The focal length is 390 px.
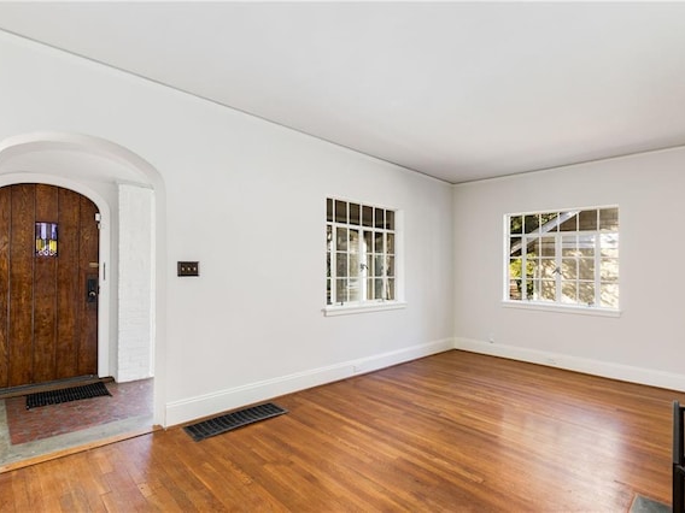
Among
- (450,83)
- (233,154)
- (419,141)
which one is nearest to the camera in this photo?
(450,83)

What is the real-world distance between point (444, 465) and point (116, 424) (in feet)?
8.88

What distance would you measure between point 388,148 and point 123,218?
3339 millimetres

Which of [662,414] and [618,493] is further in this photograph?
[662,414]

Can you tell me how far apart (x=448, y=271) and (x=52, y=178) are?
18.0ft

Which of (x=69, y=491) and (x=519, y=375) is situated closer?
(x=69, y=491)

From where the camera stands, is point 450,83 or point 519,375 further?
point 519,375

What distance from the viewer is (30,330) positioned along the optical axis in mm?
4564

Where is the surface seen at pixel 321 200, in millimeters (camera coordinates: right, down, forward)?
(-237, -643, 4448)

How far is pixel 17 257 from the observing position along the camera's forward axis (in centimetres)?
449

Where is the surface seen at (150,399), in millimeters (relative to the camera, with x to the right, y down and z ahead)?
(-1968, 1465, 4071)

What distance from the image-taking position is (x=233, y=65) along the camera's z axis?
288cm

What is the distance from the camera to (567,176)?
517cm

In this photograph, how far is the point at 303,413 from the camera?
11.7ft

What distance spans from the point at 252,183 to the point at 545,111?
2.82 m

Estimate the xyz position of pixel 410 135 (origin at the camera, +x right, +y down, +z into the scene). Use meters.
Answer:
(0.75, -1.32, 4.20)

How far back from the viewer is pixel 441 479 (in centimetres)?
244

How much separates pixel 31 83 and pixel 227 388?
2.75 m

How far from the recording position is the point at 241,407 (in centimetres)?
367

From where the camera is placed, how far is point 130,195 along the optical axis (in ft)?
16.0

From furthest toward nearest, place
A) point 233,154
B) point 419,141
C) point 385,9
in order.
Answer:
point 419,141 → point 233,154 → point 385,9

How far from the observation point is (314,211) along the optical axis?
4374 millimetres

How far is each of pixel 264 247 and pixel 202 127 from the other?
1.23 m
